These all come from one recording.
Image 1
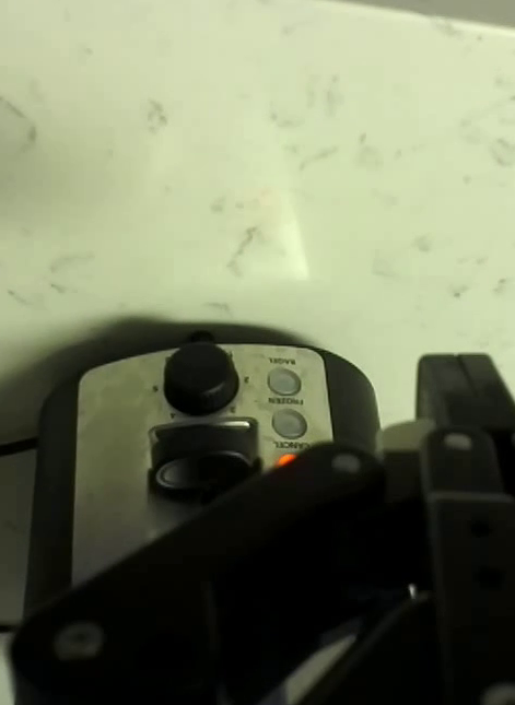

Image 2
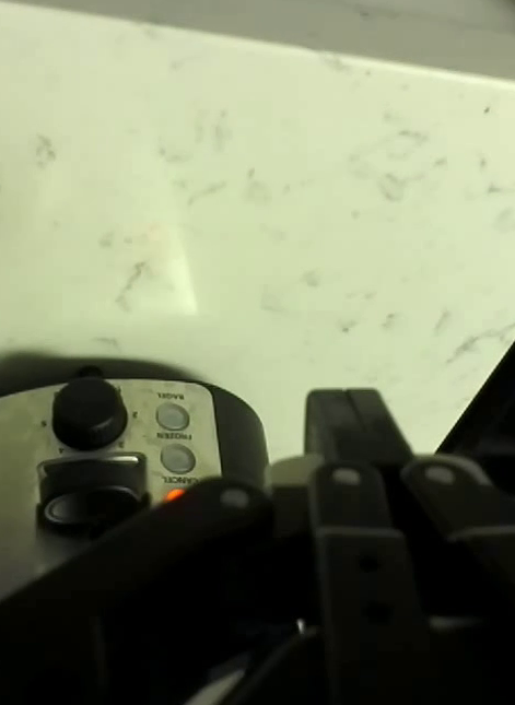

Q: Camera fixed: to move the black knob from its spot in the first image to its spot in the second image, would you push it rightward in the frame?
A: No
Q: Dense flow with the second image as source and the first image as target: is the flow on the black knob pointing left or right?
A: Right
